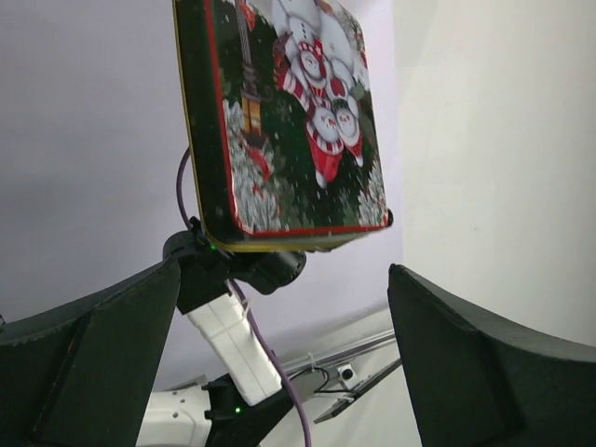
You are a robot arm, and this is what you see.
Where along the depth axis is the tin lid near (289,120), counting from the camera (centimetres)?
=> 19.5 cm
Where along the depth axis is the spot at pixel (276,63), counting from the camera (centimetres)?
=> 19.5 cm
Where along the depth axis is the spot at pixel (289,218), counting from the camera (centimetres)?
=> 18.3 cm
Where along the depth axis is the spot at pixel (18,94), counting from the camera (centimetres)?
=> 57.6 cm
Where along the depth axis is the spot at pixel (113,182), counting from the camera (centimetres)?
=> 65.0 cm
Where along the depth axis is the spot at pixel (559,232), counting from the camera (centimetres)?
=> 113.4 cm
